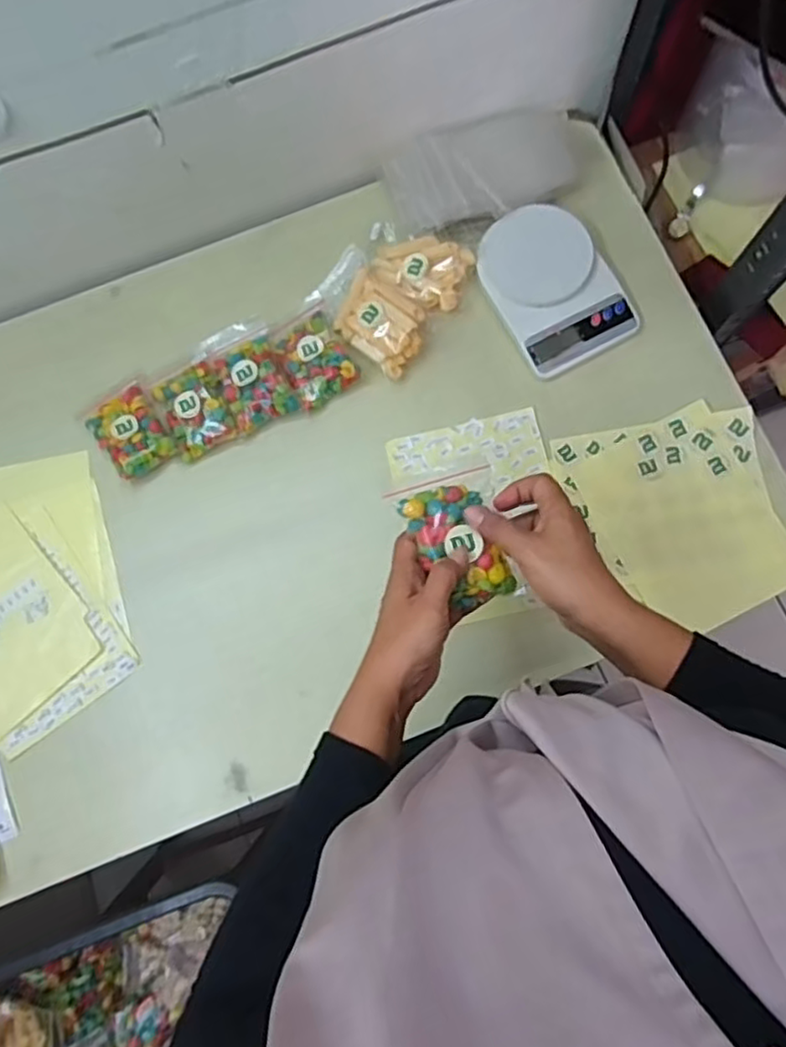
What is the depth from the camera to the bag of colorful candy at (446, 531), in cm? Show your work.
Edges: (427, 478), (472, 612)
True size across the line of sight ≈ 11.1 cm
Size in the image = sqrt((472 - 427)^2 + (612 - 478)^2) = 141 px
Focal length ≈ 670 px
Distance = focal length * true size / size in the image = 670 * 11.1 / 141 = 52.7 cm
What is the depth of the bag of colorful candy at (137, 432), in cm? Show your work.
Edges: (107, 397), (156, 471)
True size across the line of sight ≈ 9.5 cm
Size in the image = sqrt((156 - 107)^2 + (471 - 397)^2) = 89 px
Distance = focal length * true size / size in the image = 670 * 9.5 / 89 = 71.5 cm
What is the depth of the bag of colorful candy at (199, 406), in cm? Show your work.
Edges: (177, 372), (213, 450)
True size across the line of sight ≈ 9.3 cm
Size in the image = sqrt((213 - 177)^2 + (450 - 372)^2) = 86 px
Distance = focal length * true size / size in the image = 670 * 9.3 / 86 = 72.5 cm
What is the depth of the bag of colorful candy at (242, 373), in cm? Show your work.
Edges: (224, 329), (272, 422)
True size across the line of sight ≈ 11.4 cm
Size in the image = sqrt((272 - 224)^2 + (422 - 329)^2) = 105 px
Distance = focal length * true size / size in the image = 670 * 11.4 / 105 = 72.7 cm
